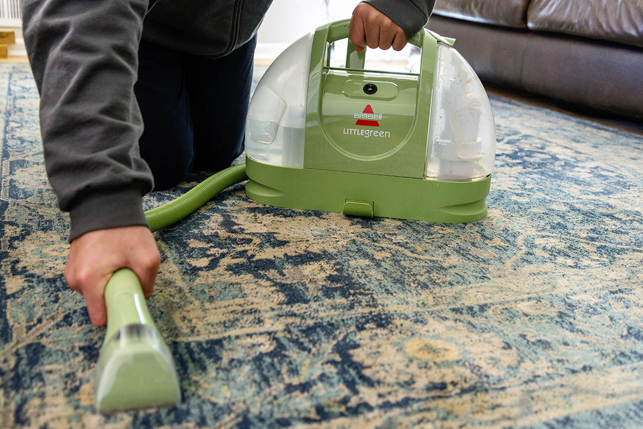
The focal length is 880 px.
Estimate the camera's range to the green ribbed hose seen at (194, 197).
133.0 centimeters.
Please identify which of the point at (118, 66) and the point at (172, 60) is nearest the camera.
The point at (118, 66).
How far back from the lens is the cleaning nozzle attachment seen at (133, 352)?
84.6 centimeters.
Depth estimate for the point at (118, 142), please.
92.4 centimeters.
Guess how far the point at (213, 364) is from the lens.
94.4 centimeters.
